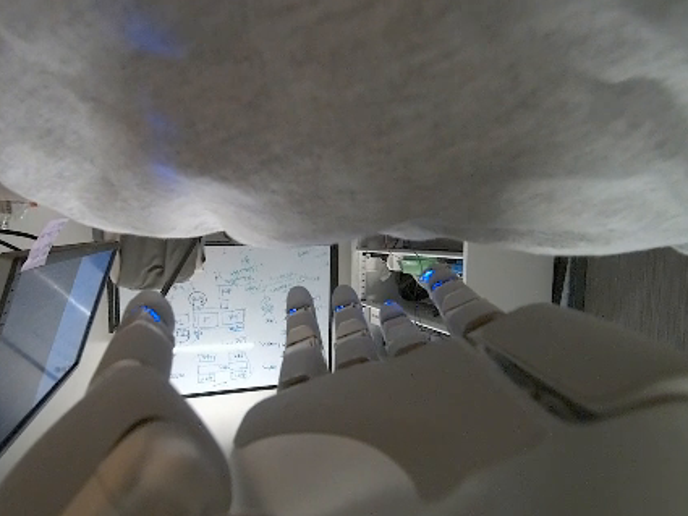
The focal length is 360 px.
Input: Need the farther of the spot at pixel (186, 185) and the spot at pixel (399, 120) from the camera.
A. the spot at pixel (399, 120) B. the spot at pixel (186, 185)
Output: B. the spot at pixel (186, 185)
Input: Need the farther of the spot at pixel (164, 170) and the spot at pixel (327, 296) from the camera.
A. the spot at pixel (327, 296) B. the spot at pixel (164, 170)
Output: A. the spot at pixel (327, 296)
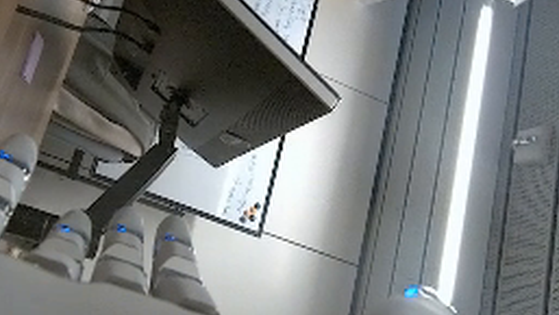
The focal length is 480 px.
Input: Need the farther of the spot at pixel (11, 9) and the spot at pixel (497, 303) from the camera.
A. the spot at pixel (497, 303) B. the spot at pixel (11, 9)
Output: A. the spot at pixel (497, 303)
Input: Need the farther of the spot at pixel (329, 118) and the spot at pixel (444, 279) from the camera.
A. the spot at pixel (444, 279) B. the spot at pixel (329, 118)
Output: B. the spot at pixel (329, 118)
